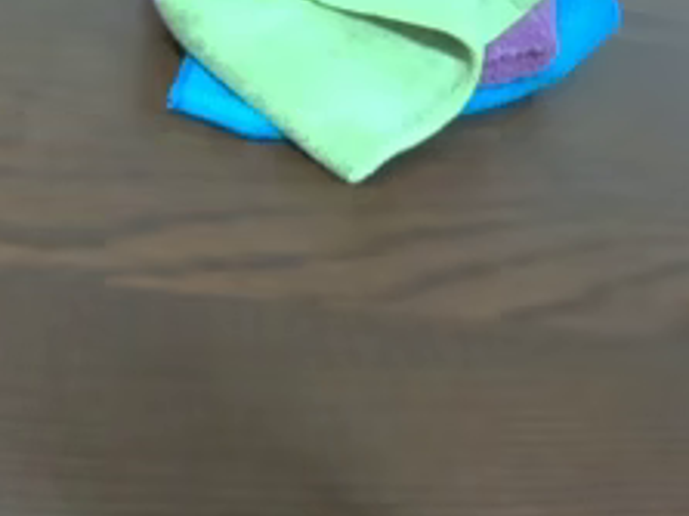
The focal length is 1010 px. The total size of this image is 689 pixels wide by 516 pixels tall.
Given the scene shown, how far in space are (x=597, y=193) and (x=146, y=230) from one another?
0.201 meters

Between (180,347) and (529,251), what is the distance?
0.155 meters

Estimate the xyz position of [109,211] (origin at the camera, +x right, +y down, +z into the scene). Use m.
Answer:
(-0.082, -0.016, 0.346)

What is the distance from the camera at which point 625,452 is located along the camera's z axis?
0.345 metres

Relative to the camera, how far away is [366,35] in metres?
0.414

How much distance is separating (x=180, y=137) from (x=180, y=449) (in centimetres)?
14.9

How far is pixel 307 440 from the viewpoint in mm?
303

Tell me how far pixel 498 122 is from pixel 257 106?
12.2 cm

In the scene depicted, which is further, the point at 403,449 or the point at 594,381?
the point at 594,381

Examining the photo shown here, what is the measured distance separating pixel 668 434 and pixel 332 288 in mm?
117

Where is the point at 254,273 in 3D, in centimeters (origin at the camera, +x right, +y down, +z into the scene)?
(-3.2, 0.5, 34.8)

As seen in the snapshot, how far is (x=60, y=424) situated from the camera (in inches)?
10.85

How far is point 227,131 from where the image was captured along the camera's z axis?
1.321 ft

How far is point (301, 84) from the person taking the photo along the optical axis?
0.401 meters

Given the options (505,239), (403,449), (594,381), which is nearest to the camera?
(403,449)

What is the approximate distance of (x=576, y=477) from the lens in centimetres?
33.0

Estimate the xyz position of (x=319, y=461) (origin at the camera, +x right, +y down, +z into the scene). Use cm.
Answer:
(-0.8, 5.9, 29.9)

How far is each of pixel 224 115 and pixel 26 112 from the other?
78 millimetres

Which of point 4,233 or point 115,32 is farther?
point 115,32

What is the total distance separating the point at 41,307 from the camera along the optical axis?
0.996 ft

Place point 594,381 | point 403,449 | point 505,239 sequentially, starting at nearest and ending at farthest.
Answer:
point 403,449 → point 594,381 → point 505,239

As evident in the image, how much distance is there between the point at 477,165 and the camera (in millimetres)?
441

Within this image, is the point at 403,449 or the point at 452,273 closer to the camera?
the point at 403,449
